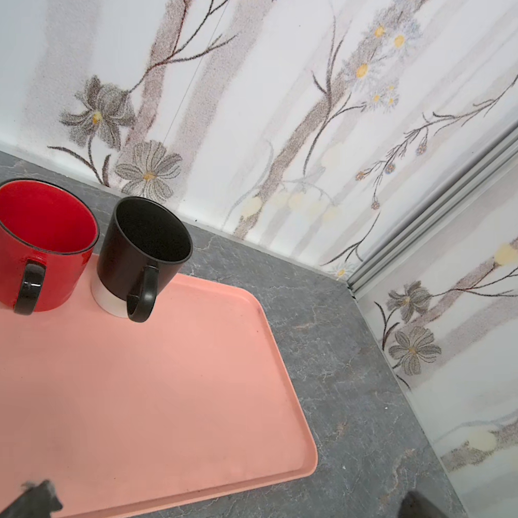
If the robot finishes with the red mug near 42,227 and moves on to the dark mug near 124,275, is its sideways motion in the image to the right or left?
Right
If the dark mug near 124,275 and the red mug near 42,227 were packed into a tray keeping their left-to-right order from the photo, which end would the red mug near 42,227 go in, left or right?
Left
Should a rope on the pink tray near 152,415 be pulled rightwards to centre it in the frame?
Yes
